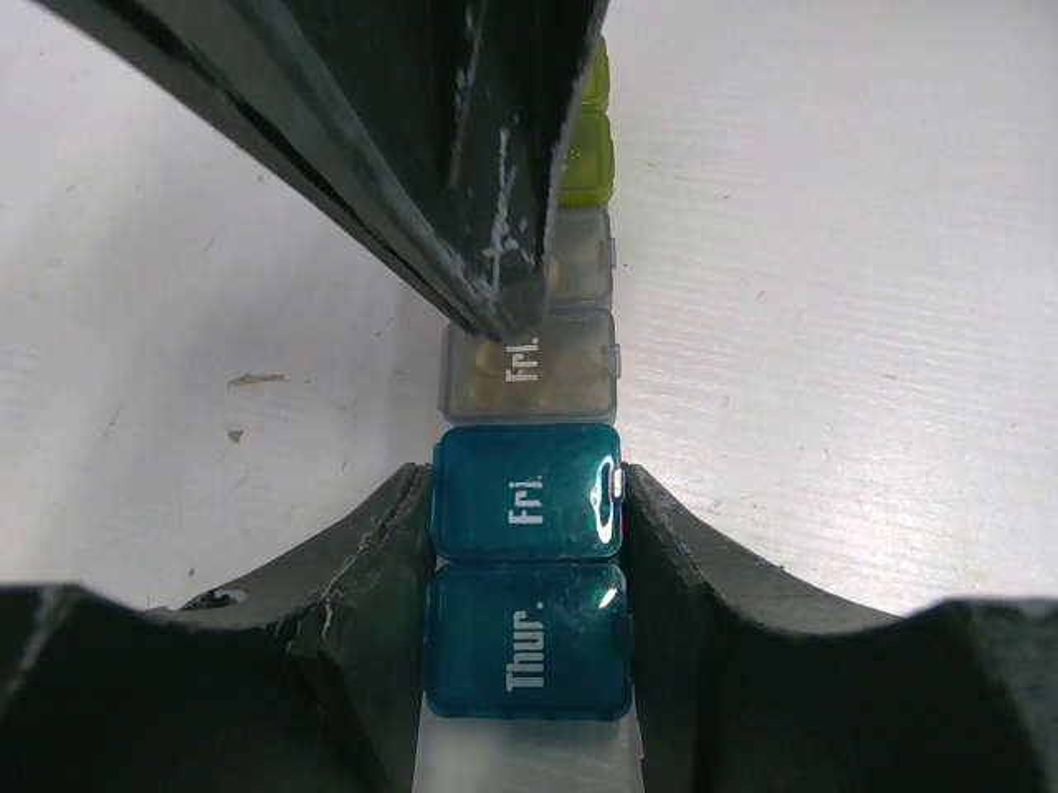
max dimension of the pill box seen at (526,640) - 39 mm
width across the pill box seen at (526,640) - 27 mm
